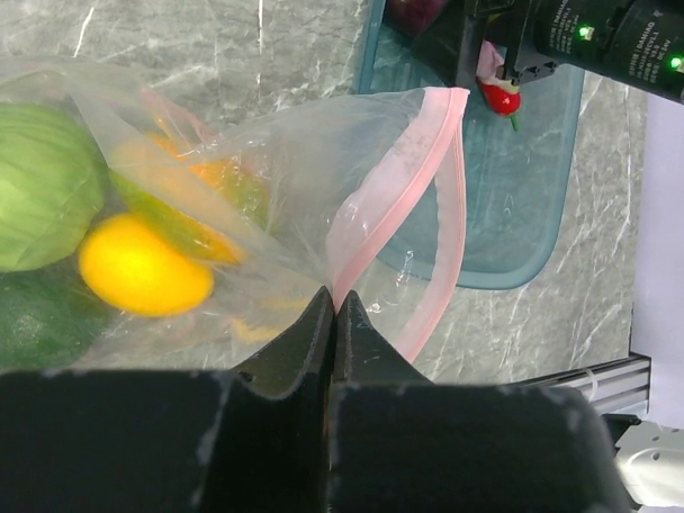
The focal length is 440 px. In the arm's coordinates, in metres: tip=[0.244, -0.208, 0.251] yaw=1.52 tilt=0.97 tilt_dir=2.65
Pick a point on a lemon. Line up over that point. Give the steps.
Lemon: pixel (133, 270)
Spot straight below the gripper: (217, 263)
Offset right in the picture ~ -0.050 m
Offset up in the picture ~ -0.005 m
Picture right, in the arm's axes = (cos(yaw), sin(yaw)) = (cos(1.52), sin(1.52)) = (0.051, 0.999)
Picture up, in the arm's axes = (-sin(yaw), cos(yaw)) = (-0.999, 0.051)
Move = offset right * picture right + offset up * picture up = -0.050 * (0.051, 0.999) + (-0.005) * (-0.999, 0.051) = (0.002, -0.050) m
New position = tip + move = (0.244, -0.208) + (0.002, -0.050) = (0.246, -0.258) m
Distance to move = sqrt(0.002**2 + (-0.050)**2) = 0.050 m
Lined up already (within 0.02 m)? 0.050 >= 0.02, so no
